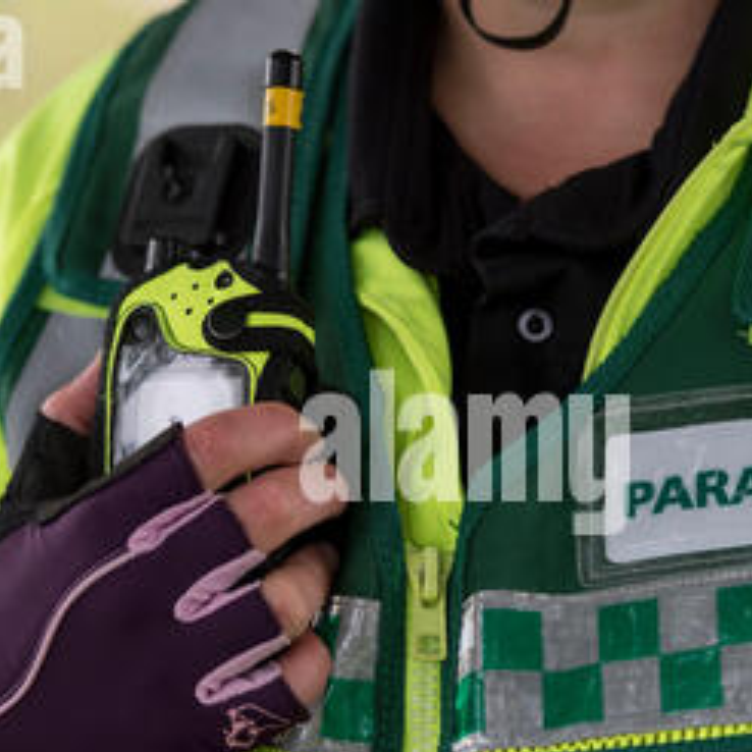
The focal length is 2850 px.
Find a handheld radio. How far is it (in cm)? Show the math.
Location: (215, 307)
Edges: (111, 469), (301, 59)
Apparent size = sqrt((301 - 111)^2 + (469 - 59)^2) = 452 px
True size ≈ 14.7 cm
Depth = focal length * true size / apparent size = 2850 * 14.7 / 452 = 92.7 cm
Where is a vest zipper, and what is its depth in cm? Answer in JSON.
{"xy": [417, 732], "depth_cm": 92.5}
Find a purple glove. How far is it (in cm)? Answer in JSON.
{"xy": [105, 640], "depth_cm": 90.4}
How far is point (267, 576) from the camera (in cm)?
91.4
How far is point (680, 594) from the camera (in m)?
0.91
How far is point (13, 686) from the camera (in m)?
0.91
